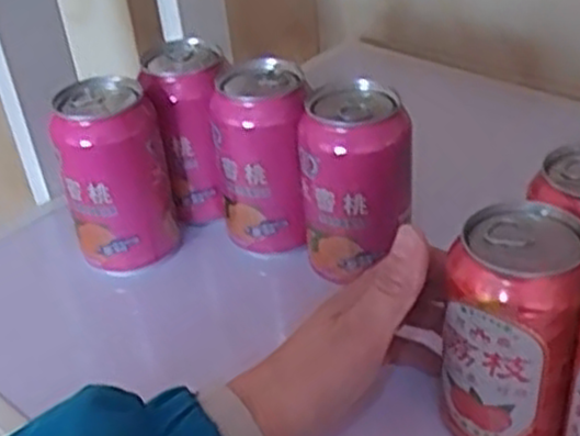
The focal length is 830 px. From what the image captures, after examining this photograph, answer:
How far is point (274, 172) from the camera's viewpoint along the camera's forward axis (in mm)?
489

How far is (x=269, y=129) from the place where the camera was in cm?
48.0

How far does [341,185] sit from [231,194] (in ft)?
0.26

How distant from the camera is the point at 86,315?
0.62 metres

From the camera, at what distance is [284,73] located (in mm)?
493

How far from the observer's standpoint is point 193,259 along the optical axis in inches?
23.18

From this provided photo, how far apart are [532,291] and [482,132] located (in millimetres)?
331

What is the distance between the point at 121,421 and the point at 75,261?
10.98 inches

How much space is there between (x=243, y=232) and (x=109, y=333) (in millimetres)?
180

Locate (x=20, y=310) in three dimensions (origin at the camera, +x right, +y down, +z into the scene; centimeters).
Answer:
(-19.3, 6.6, 59.5)

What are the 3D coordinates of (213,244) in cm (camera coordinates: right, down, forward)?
(-5.3, 1.8, 57.2)

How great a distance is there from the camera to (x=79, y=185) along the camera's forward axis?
483mm

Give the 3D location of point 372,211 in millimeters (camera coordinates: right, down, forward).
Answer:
(46, -4, 464)

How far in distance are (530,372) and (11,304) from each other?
1.260ft

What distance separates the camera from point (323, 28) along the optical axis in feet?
2.67

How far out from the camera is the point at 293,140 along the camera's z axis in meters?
0.48

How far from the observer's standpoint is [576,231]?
0.34 metres
